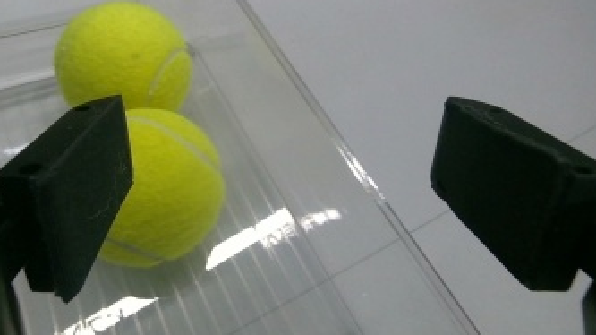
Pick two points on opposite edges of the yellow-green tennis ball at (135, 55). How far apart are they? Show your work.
True size ≈ 6.2 cm
Edges: (54, 55), (188, 55)
Size in the image = 188 - 54 = 134 px
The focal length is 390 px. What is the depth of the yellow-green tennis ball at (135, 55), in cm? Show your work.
Distance from the camera = focal length * true size / size in the image = 390 * 6.2 / 134 = 18.0 cm
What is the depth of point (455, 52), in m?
0.309
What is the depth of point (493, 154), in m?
0.082
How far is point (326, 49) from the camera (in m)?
0.287
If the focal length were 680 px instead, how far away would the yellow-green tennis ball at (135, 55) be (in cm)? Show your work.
Distance from the camera = focal length * true size / size in the image = 680 * 6.2 / 134 = 31.5 cm
